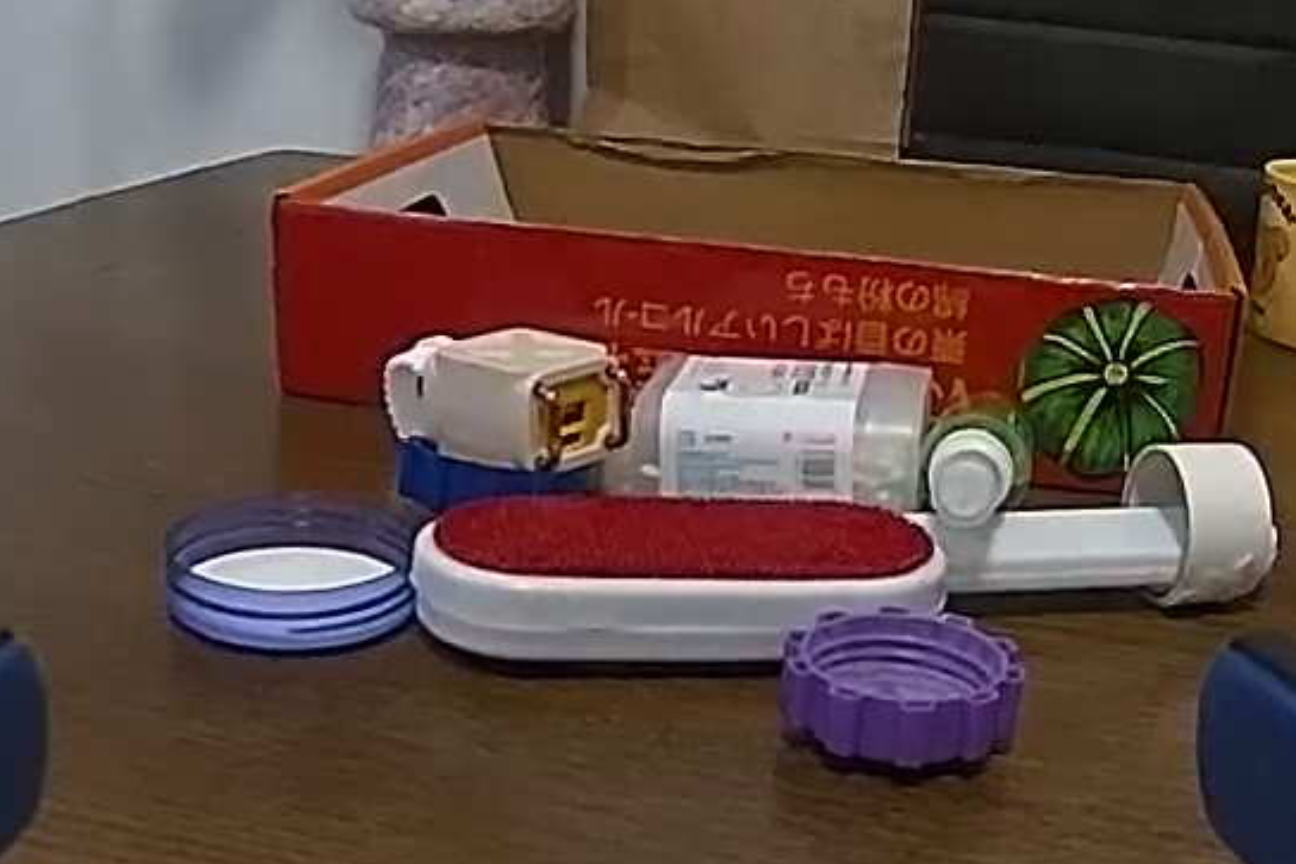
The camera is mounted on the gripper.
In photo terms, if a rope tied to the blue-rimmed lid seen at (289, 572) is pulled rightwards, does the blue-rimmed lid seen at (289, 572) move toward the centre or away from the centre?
toward the centre

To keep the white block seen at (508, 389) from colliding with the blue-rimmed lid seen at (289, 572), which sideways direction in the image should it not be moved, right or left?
left

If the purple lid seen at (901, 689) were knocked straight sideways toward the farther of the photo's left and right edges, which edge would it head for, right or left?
left

